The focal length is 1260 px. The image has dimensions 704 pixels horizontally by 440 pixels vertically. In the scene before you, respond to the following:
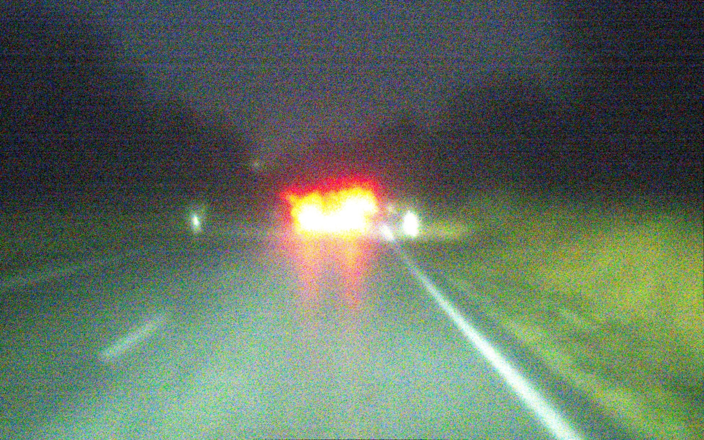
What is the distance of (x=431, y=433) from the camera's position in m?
8.15

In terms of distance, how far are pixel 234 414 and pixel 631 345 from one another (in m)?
6.35

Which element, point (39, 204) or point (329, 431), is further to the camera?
point (39, 204)

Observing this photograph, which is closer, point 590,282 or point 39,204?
point 590,282

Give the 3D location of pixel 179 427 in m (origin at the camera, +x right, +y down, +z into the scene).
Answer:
(-1.13, 1.40, 8.33)

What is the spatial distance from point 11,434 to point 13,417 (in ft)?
1.85

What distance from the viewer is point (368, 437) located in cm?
802

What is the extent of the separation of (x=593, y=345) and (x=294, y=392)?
16.1ft

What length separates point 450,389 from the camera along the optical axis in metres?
10.2

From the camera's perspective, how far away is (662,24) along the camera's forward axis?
26.9 m

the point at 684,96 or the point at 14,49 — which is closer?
the point at 684,96

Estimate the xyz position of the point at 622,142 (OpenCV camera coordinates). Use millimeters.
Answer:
(6559, -1736, 30161)

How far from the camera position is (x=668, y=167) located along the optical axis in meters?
26.3

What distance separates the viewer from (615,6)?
29.0 meters

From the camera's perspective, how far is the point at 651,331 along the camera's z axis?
15429 mm

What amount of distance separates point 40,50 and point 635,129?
2511 cm

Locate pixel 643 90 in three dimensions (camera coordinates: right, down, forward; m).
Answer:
(6.36, -2.69, 27.16)

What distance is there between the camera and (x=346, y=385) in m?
10.1

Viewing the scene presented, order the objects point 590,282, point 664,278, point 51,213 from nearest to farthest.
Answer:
point 664,278 < point 590,282 < point 51,213

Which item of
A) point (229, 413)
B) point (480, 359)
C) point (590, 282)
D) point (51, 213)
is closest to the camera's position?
point (229, 413)

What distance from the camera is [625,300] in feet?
63.8

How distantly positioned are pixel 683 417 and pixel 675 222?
16.1m

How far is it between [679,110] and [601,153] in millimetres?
9198
